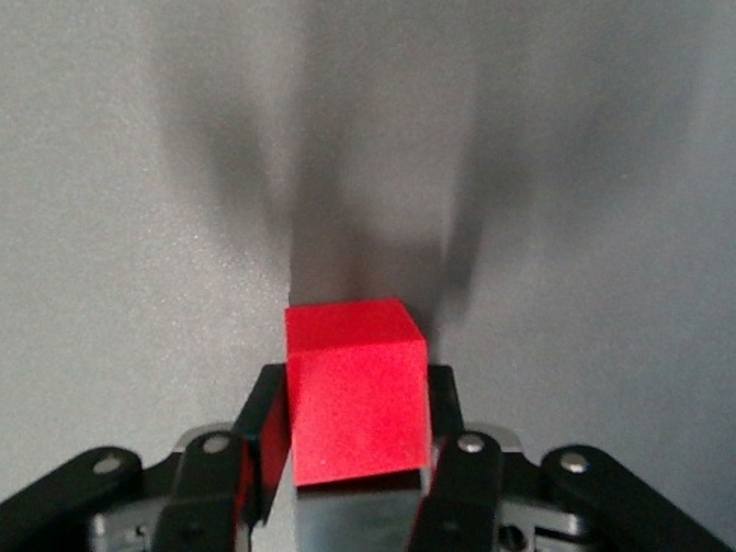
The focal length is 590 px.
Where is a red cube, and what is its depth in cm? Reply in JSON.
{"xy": [357, 353], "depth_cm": 14.3}
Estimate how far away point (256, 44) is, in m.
0.146
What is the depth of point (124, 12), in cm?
14.1
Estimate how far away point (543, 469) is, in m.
0.110
